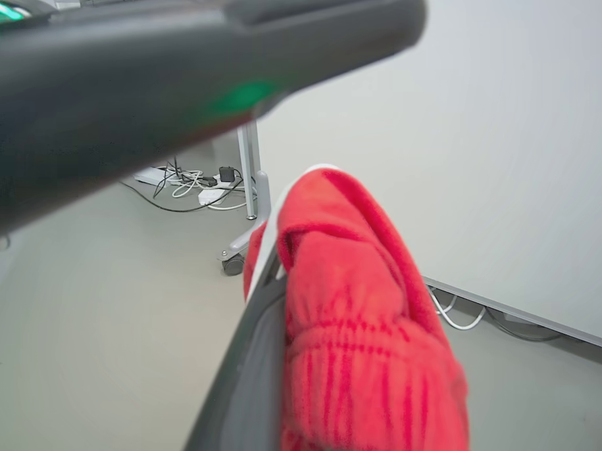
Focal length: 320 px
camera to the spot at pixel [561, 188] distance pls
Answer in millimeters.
522 mm
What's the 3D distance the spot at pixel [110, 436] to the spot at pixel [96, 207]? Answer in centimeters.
100.7 cm
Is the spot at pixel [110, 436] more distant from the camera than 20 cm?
yep
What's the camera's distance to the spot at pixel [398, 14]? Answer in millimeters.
77 mm
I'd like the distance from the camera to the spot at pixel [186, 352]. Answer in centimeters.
69.6 cm
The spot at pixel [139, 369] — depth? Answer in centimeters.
66.5 cm
